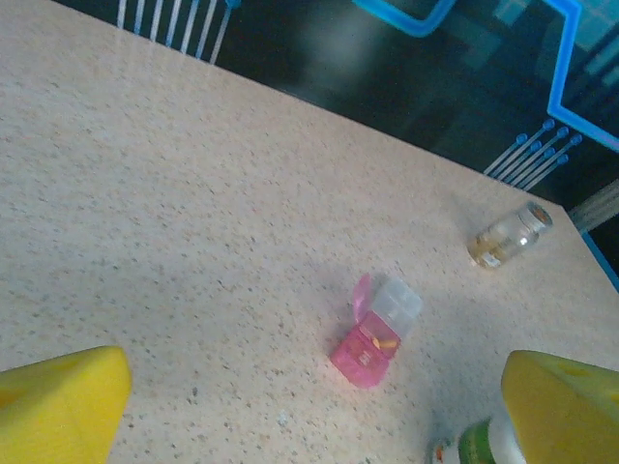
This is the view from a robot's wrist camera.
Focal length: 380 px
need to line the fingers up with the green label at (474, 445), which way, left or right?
Aligning the TCP with the green label at (474, 445) requires a shift to the right.
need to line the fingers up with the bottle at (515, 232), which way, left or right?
Aligning the TCP with the bottle at (515, 232) requires a shift to the right.
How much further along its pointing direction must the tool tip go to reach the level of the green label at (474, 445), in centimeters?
In the gripper's forward direction, the gap from the tips to the green label at (474, 445) measures 9.8 cm.
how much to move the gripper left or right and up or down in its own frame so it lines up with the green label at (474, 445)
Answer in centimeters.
The in-plane displacement from the gripper axis to the green label at (474, 445) amounts to 11.1 cm to the right and 17.7 cm down.
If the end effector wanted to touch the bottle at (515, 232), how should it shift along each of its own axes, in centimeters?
In the end effector's own frame, reaching the bottle at (515, 232) takes a move of 24.4 cm to the right, 13.6 cm down and 34.4 cm forward.
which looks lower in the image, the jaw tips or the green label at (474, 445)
The green label at (474, 445) is lower in the image.
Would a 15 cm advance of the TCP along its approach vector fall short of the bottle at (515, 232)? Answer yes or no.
Yes
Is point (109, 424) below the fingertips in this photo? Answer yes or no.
Yes.
